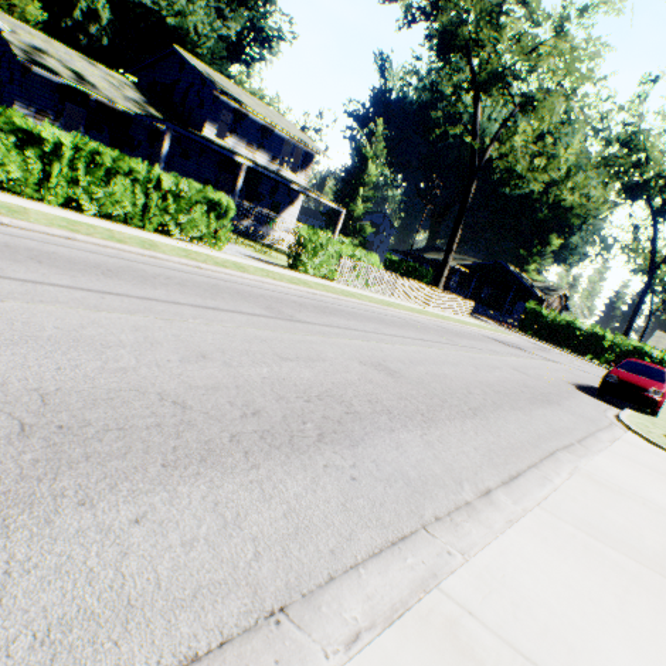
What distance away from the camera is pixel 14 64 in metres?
25.6

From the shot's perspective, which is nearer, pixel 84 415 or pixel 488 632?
pixel 488 632

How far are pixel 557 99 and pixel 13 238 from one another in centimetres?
2580

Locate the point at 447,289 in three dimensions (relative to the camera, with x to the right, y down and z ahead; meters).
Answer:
(16.18, -5.79, 63.05)

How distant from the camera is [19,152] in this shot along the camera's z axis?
11.1 meters

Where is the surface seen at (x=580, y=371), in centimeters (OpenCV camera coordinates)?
(1303, 210, 2267)

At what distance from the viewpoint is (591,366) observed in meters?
31.9

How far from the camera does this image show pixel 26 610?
168 cm

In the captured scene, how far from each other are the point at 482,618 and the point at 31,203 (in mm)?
12446

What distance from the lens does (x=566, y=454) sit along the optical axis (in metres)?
6.15

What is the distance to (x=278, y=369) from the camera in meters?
5.54

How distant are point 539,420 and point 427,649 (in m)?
6.65

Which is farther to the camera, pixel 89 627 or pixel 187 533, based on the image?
pixel 187 533

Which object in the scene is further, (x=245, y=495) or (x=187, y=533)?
(x=245, y=495)

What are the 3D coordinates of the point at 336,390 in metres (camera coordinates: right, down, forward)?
(0.06, 0.72, 5.49)

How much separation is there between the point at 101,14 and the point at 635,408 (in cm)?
4946

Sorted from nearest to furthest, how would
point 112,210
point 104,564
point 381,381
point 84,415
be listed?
point 104,564, point 84,415, point 381,381, point 112,210

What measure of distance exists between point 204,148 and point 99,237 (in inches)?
953

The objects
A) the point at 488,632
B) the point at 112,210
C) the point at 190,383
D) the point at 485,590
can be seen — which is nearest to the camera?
the point at 488,632

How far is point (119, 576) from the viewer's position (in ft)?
6.36

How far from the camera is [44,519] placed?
2.13 meters

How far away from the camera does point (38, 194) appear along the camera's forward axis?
11.5 m

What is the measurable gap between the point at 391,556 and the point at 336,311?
32.9 feet
